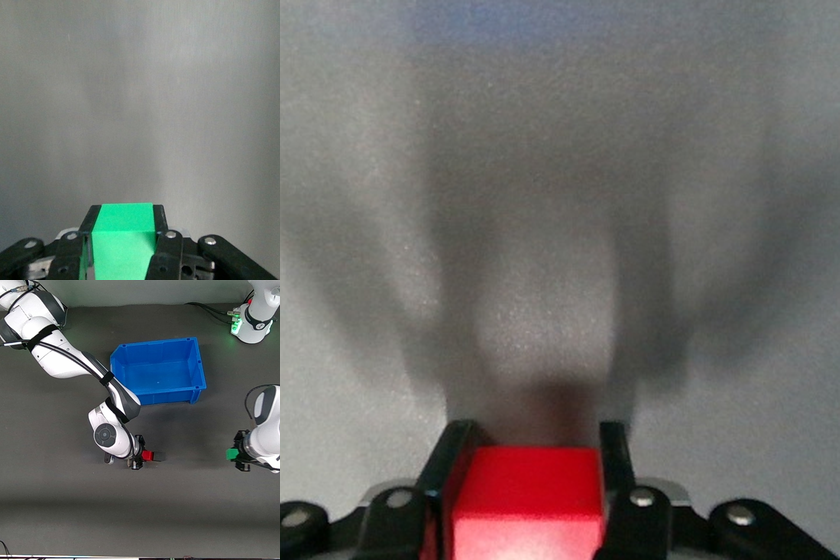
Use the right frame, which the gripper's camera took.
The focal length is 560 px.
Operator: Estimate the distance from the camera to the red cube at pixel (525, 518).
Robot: 0.126 metres
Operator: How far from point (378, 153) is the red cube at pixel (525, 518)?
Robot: 0.087 metres
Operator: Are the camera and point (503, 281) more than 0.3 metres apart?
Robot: no
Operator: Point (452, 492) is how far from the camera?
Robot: 0.133 metres
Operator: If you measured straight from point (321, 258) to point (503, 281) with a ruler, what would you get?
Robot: 0.044 metres
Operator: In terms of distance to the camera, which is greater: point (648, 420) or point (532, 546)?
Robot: point (648, 420)
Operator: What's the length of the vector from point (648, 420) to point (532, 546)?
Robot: 0.049 metres
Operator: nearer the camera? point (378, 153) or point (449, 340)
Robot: point (378, 153)
